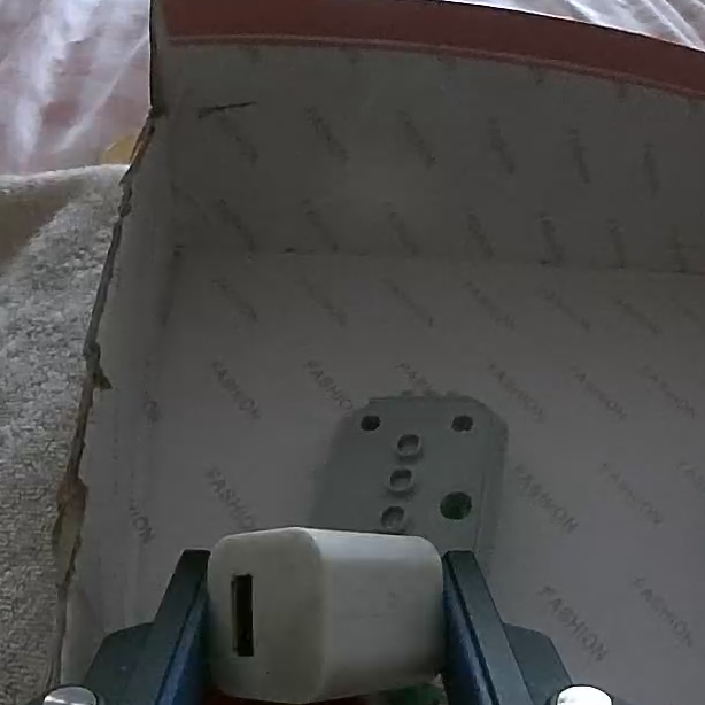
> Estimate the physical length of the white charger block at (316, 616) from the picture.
About 3.5 centimeters
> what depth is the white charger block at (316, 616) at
About 9.1 centimeters
